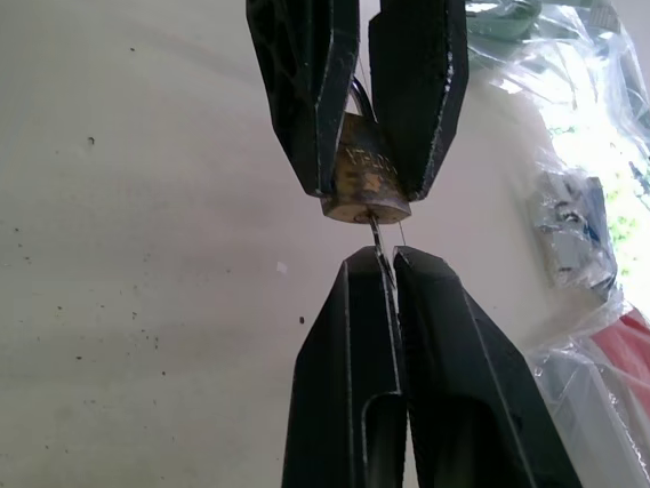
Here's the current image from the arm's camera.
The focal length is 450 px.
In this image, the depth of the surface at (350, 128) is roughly 0.10 m.
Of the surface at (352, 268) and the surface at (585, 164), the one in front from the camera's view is the surface at (352, 268).
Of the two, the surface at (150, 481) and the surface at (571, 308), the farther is the surface at (571, 308).
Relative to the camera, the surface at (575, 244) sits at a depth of 0.41 m.
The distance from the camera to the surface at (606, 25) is 0.43 m.
